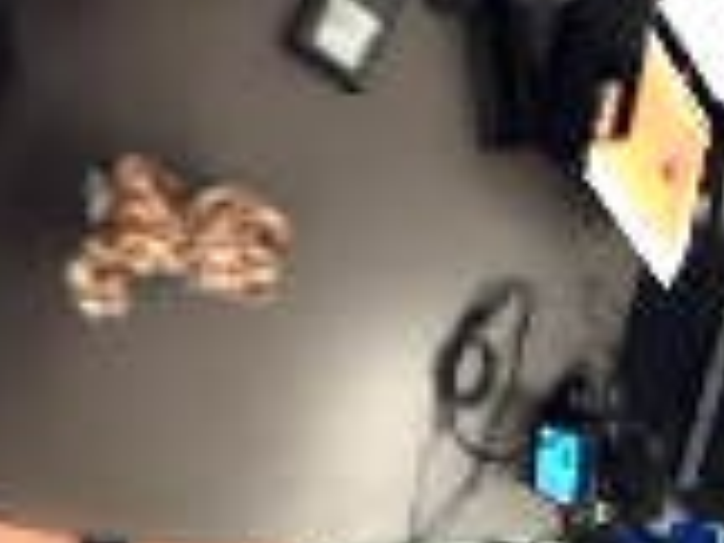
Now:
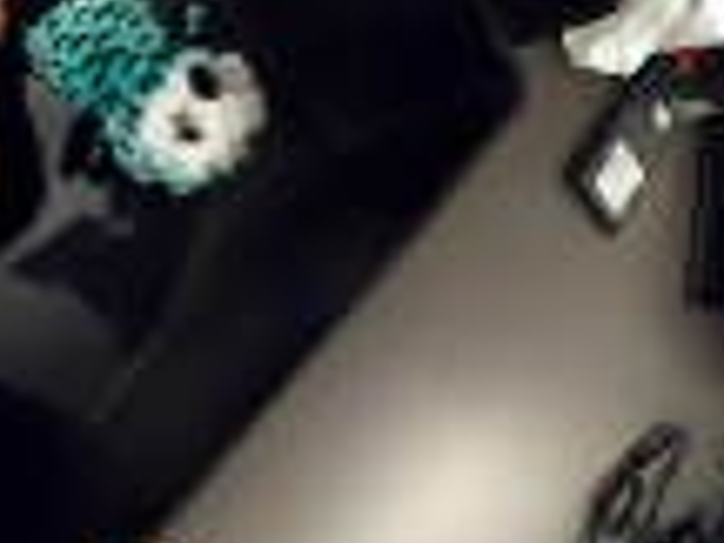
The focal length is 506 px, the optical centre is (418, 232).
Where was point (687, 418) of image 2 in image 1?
[526, 268]
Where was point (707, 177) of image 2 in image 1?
[480, 14]
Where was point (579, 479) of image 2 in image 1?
[419, 350]
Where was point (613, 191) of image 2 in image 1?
[342, 45]
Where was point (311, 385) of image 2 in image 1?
[75, 322]
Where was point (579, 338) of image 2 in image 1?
[359, 208]
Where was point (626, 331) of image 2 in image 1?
[415, 190]
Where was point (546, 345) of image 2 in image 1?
[320, 223]
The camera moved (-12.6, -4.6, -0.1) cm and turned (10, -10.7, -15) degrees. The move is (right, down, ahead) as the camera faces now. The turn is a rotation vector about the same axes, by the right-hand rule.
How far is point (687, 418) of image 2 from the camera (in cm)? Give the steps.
Same point in image 1: (526, 268)
Lens distortion: too large to triangulate
Depth by eye ≈ 55.1 cm
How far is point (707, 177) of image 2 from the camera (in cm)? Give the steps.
Same point in image 1: (480, 14)
Lens distortion: too large to triangulate
Depth by eye ≈ 54.8 cm
